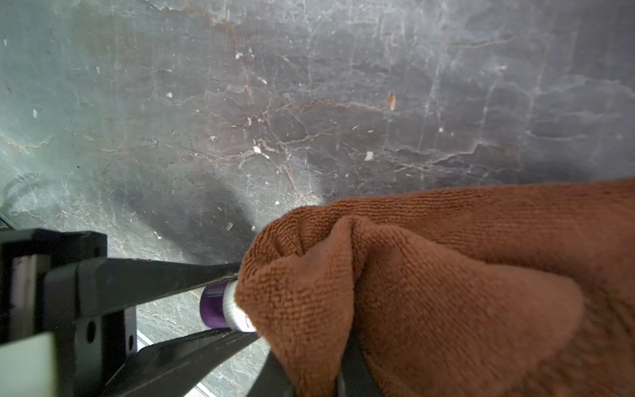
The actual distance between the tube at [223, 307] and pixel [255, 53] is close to 13.1 centimeters.
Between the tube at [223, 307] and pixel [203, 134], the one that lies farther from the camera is pixel [203, 134].
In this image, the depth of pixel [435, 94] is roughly 9.6 centimeters.
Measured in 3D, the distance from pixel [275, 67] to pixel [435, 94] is 8.0 centimeters.
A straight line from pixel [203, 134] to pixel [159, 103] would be 4.1 centimeters long.
